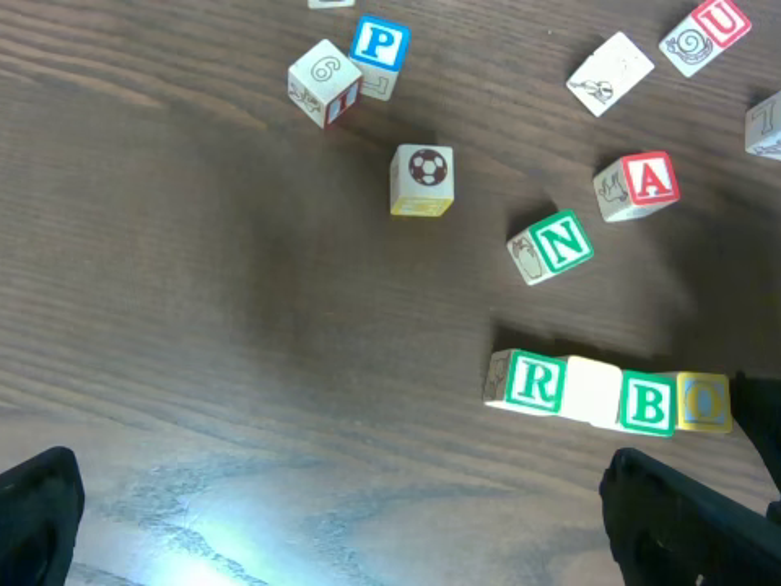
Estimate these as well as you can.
**Which half of the photo should I crop off to remove the block seen at (617,65), right or left?**
right

**Which way would a fan aimed from the blue-lettered cube seen at (383,38) at the block seen at (617,65) push the air, right or left as seen by the camera?**
right

